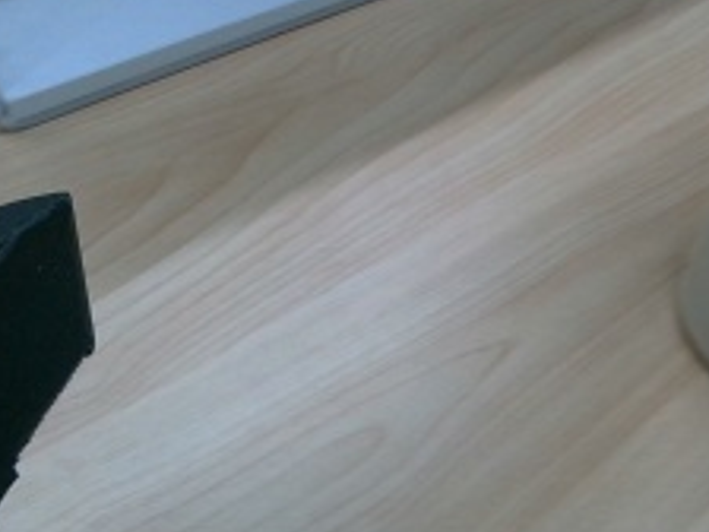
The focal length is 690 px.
depth diff the surface at 337,4 - the surface at 375,365 (centimetres): 12.4
nearer to lens (the surface at 580,476 / the surface at 539,248): surface at 580,476
the surface at 340,517 z-depth (centimetres): 17.6
distance camera to the surface at 229,514 (centimetres): 17.5
spatial distance the surface at 539,248 to the surface at 340,517 (centimetres): 11.5
